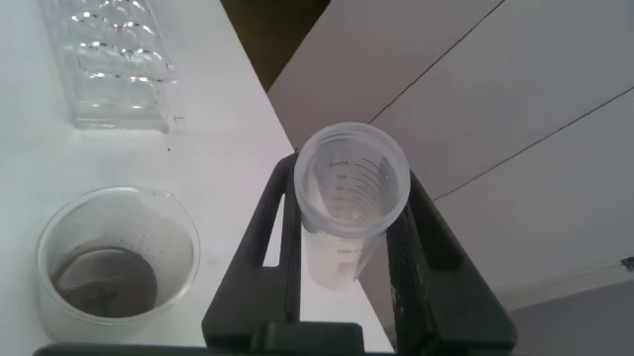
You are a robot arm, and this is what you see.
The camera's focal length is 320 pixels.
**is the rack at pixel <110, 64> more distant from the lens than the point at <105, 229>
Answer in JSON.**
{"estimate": true}

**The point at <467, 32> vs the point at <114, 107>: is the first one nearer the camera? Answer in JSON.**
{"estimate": false}

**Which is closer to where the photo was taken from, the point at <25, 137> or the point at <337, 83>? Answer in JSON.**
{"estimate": "point at <25, 137>"}

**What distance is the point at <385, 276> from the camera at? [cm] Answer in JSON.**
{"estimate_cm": 111}

